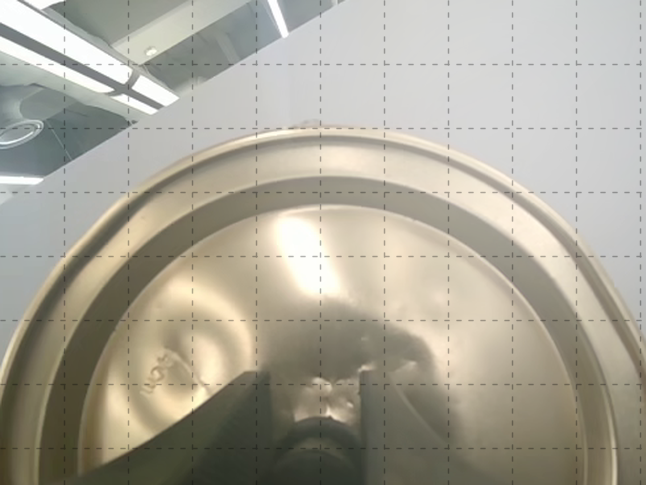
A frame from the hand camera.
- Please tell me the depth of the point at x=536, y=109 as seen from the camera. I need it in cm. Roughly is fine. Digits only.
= 34
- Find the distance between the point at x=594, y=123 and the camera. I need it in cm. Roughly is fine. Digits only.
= 33
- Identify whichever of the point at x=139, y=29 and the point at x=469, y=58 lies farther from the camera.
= point at x=139, y=29
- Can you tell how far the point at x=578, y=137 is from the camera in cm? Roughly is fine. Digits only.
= 33
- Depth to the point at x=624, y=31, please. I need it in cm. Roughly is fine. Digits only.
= 35
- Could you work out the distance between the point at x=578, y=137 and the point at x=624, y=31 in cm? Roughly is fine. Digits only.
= 9
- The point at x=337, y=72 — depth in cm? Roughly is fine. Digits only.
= 37
